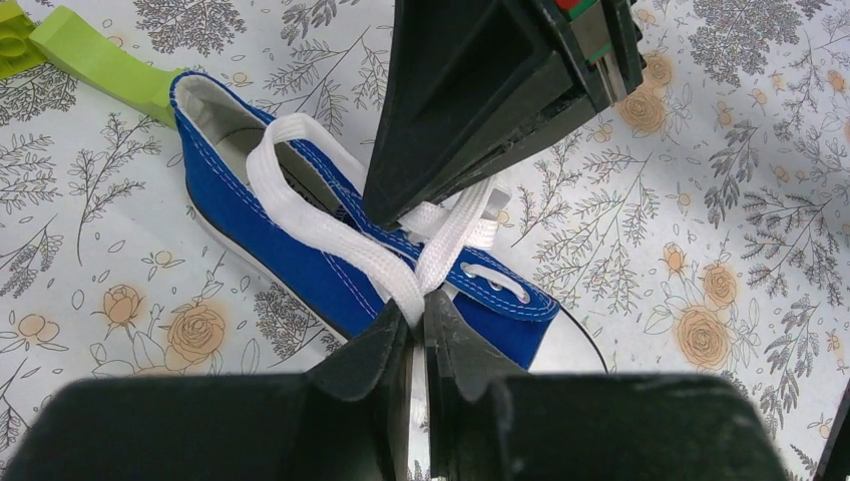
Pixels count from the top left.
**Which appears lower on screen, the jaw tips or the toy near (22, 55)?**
the jaw tips

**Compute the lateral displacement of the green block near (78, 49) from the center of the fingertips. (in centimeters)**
left 18.5

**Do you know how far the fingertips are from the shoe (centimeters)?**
7.5

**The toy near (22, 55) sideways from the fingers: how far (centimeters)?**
left 21.5

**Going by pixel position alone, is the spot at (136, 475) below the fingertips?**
yes

